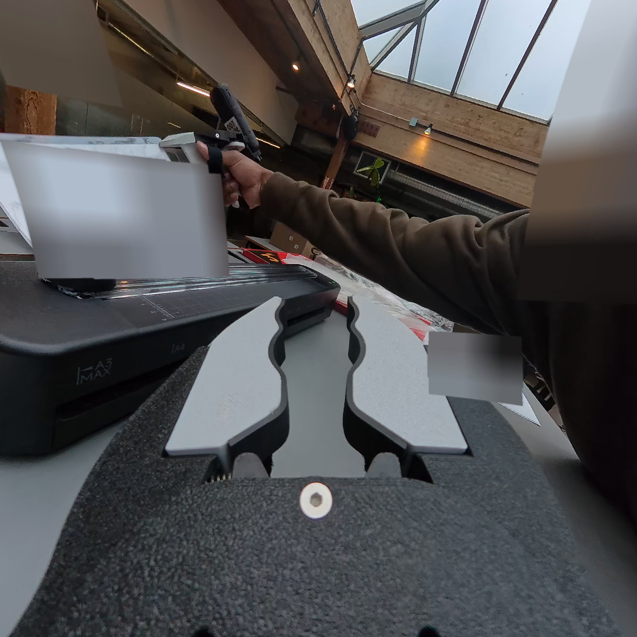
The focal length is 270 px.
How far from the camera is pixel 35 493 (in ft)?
0.400

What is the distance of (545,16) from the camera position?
351.4cm

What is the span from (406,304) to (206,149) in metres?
0.535

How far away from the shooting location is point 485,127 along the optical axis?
4702 mm

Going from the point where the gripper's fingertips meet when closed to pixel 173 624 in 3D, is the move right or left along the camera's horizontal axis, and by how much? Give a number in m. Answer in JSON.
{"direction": "left", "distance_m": 0.019}

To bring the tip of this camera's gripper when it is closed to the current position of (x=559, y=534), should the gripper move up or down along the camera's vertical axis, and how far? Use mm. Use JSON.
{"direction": "down", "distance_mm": 48}

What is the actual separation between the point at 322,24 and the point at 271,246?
9.649ft

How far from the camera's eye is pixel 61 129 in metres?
2.920

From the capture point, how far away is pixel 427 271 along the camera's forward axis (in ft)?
1.259

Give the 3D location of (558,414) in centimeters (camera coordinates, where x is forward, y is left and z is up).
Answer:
(192.8, -172.9, -69.3)

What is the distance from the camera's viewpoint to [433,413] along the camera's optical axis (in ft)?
0.230

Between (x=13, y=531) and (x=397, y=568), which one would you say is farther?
(x=13, y=531)

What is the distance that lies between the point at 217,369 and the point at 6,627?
11.4cm

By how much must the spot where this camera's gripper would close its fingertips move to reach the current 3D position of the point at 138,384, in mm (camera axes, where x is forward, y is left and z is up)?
(15, 106, -48)

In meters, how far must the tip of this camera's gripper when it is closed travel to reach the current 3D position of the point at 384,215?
0.329

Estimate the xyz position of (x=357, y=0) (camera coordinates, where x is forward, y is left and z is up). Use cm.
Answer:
(403.0, -59.3, 480.1)

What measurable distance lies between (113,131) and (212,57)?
1.801 metres

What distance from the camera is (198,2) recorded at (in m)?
3.355

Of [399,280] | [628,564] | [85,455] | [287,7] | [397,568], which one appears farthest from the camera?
[287,7]

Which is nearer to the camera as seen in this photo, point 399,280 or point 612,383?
point 612,383

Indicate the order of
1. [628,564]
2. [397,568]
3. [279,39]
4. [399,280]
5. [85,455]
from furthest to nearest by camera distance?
[279,39], [399,280], [628,564], [85,455], [397,568]

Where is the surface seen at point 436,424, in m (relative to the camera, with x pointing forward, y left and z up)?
(0.068, -0.030, -0.027)

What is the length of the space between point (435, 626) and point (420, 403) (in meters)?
0.043

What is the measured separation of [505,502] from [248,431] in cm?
5.6

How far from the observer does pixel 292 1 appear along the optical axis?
297.9 centimetres

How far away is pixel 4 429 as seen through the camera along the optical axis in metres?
0.117

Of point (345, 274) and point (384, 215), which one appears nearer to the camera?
point (384, 215)
